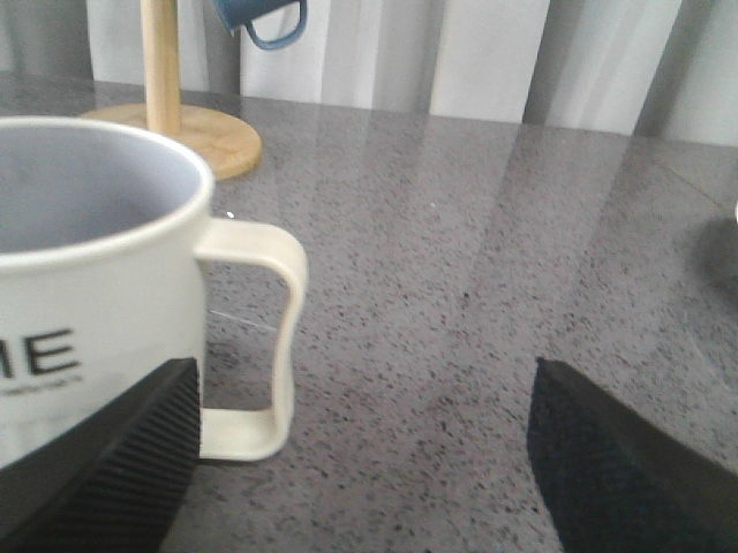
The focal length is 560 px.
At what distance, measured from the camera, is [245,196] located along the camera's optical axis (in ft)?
1.17

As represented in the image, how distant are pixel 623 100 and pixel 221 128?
404 millimetres

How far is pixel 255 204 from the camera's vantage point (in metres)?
0.35

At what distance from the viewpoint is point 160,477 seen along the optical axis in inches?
3.78

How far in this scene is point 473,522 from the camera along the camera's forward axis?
0.18 meters

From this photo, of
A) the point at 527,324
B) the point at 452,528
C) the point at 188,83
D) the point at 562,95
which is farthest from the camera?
the point at 562,95

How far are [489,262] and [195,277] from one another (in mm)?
210

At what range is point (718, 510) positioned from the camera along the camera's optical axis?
66mm

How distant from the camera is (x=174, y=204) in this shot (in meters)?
0.17

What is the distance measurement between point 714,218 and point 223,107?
1.335 feet

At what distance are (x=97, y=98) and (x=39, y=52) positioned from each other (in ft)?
0.36

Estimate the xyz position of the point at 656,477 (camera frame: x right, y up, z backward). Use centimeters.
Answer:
(3.7, -2.8, -7.4)

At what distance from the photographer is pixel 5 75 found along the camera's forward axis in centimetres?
50.7

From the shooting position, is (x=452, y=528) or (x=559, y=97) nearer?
(x=452, y=528)

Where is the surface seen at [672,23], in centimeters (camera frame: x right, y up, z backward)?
(28.3, 22.8, -53.8)

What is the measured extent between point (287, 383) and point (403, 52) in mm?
445

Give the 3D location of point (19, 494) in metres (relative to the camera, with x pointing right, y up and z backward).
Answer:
(-0.041, -0.027, -0.066)

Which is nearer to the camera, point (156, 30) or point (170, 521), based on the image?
point (170, 521)

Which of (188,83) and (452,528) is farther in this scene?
(188,83)

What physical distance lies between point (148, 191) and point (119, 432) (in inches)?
4.14

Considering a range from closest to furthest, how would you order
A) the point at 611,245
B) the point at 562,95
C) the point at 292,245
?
the point at 292,245 < the point at 611,245 < the point at 562,95

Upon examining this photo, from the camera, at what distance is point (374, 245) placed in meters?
0.32

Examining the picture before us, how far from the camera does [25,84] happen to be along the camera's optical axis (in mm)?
491
